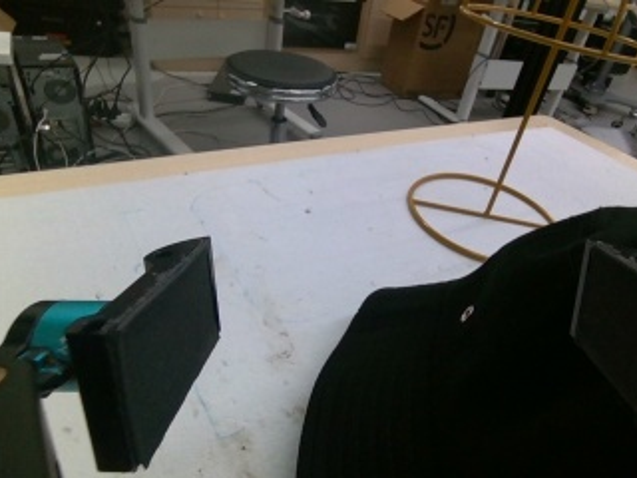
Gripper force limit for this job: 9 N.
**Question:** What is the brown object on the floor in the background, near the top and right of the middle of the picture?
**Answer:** A cardboard box

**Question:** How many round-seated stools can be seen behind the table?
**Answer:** There is one round-seated stool behind the table.

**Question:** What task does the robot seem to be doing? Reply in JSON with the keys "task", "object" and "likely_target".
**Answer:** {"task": "picking up a hat, likely to hang it on a stand", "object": "black hat", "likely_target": "gold wire stand"}

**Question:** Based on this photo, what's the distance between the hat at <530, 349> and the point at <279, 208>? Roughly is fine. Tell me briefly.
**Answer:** Somewhere around 266 millimeters.

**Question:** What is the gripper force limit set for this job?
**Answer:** 9 N

